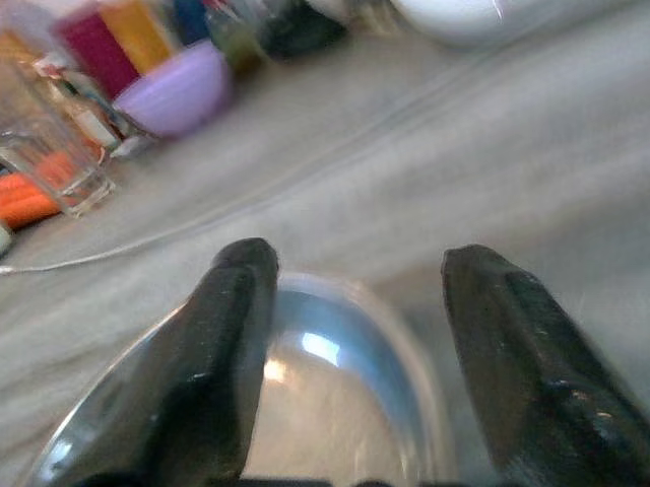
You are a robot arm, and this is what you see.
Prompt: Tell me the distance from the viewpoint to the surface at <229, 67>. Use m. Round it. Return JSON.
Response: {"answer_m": 0.47}

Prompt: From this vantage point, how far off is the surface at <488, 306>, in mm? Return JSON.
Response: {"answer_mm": 77}

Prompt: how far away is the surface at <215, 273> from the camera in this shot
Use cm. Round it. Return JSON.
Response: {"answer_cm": 8}

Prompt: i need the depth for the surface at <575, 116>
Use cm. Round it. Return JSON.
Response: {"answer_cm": 18}

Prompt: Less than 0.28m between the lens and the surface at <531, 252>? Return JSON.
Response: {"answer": true}

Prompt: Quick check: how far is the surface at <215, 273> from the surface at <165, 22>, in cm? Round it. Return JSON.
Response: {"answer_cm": 51}

